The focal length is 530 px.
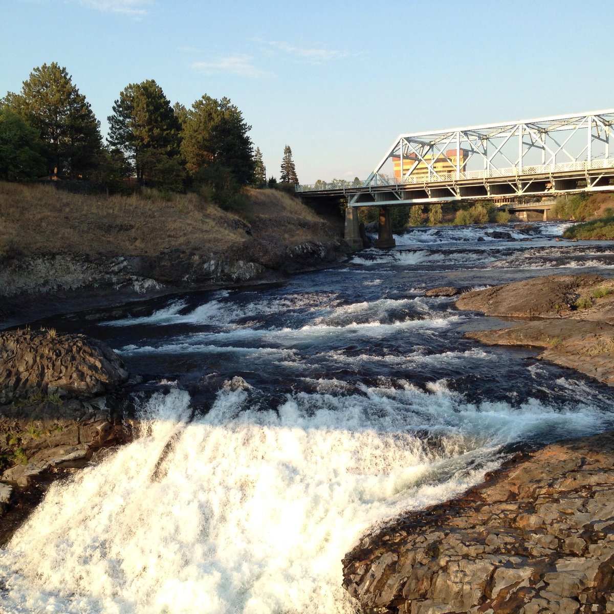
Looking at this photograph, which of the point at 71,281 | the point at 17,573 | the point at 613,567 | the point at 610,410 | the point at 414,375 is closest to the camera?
the point at 613,567

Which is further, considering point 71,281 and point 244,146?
point 244,146

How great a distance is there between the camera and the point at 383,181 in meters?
56.7

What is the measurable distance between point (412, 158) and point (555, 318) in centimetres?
4630

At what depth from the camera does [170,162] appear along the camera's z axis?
1754 inches

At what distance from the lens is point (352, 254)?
5109 cm

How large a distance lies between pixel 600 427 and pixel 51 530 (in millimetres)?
10896

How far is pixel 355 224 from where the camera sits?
5734cm

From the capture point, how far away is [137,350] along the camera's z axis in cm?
1867

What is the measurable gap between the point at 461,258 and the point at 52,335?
34116 millimetres

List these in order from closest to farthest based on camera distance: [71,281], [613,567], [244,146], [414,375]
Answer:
[613,567] < [414,375] < [71,281] < [244,146]

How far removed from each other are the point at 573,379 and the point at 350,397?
5592 mm

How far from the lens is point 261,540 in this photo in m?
9.23

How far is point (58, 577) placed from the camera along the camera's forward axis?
909cm

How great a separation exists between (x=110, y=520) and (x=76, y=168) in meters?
37.8

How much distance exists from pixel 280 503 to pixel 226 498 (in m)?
1.11

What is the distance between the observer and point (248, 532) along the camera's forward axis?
371 inches

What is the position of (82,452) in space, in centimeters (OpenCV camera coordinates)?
(-491, 319, 1160)

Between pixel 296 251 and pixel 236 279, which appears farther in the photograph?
pixel 296 251

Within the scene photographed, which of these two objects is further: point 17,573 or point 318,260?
point 318,260

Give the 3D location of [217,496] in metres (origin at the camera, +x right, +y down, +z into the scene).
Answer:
(-1.73, 3.65, 10.20)

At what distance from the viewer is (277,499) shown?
32.3 ft

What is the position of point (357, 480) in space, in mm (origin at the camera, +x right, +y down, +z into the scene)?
(952, 3247, 9906)
